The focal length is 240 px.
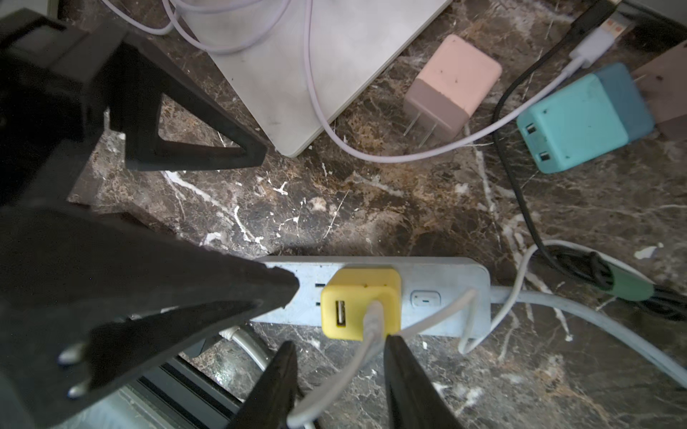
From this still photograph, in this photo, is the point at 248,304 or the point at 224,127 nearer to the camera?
the point at 248,304

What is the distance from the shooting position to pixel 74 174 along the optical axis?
0.095m

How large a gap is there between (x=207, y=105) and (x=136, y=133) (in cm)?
4.2

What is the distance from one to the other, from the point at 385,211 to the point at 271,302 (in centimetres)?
11.5

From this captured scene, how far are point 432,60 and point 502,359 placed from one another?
0.646ft

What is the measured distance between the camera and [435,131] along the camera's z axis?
0.530ft

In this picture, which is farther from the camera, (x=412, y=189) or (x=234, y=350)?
(x=234, y=350)

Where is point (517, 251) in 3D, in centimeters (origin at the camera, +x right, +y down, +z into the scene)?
(12.2, 2.5, 16.7)

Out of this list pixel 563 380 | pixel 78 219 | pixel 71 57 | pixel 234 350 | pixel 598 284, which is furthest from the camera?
pixel 234 350

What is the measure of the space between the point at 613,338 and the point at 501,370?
0.233ft

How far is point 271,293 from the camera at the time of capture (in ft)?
0.300

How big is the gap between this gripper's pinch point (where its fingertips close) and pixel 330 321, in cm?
2.9

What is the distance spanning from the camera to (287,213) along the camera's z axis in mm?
206

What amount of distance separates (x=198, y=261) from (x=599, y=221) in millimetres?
225

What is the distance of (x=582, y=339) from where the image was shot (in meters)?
0.160

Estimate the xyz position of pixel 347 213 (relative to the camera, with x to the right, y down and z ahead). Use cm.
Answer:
(0.4, 0.1, 19.3)

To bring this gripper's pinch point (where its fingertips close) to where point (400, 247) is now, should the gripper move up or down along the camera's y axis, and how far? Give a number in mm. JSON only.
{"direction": "up", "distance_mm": 26}

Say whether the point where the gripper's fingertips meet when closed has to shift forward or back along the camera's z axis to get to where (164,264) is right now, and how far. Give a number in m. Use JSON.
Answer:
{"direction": "back", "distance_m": 0.035}

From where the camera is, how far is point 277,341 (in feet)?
0.700

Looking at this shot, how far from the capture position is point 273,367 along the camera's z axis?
0.251 ft

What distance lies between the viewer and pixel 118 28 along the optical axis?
4.32 inches

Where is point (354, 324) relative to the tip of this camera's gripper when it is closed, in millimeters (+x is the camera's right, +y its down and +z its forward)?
(5, 1, 25)

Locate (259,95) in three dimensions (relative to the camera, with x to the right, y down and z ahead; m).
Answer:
(-0.066, -0.088, 0.191)

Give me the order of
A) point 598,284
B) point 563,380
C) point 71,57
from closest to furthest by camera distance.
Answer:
point 71,57 → point 598,284 → point 563,380

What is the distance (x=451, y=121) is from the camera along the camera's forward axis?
149 mm

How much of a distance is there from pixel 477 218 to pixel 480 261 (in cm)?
2.9

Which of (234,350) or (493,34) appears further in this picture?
(234,350)
